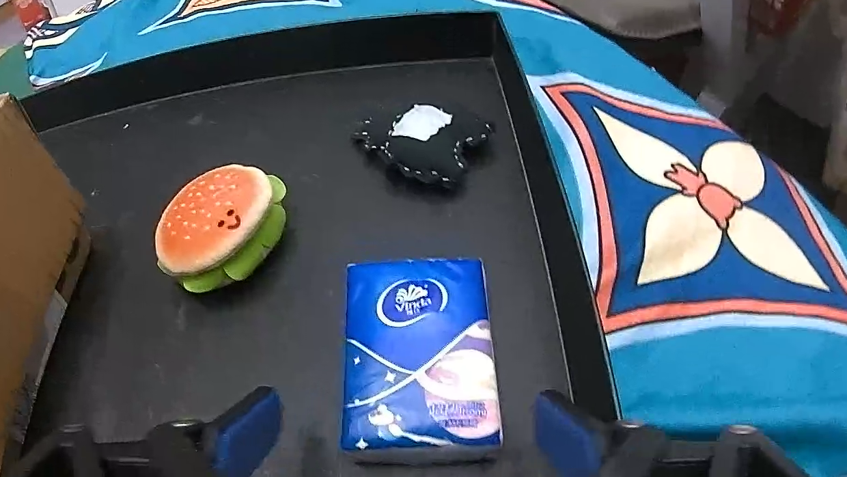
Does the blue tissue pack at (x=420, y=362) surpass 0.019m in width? yes
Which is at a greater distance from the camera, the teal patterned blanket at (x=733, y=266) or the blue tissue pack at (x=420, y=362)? teal patterned blanket
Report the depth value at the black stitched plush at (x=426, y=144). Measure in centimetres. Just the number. 22
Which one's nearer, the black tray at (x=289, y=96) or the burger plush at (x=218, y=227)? burger plush
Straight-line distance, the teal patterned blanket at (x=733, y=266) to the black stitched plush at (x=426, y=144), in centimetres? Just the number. 15
